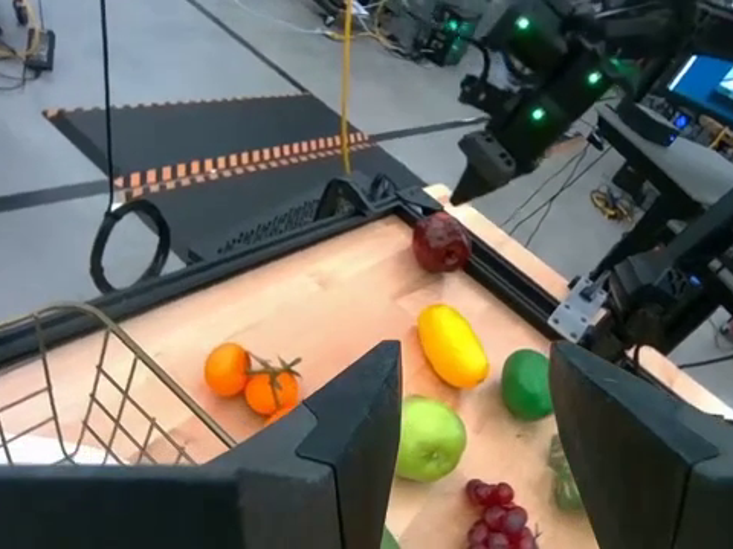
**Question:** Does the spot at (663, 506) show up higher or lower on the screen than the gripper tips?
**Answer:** lower

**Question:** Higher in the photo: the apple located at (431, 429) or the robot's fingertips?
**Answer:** the robot's fingertips

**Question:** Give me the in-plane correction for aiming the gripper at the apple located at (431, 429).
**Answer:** left 7 millimeters, down 205 millimeters

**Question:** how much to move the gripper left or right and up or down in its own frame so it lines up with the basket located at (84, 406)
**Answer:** left 268 millimeters, down 160 millimeters

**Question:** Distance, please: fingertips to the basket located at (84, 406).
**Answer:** 379 millimeters

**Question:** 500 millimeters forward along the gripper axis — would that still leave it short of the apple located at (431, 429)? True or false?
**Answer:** false

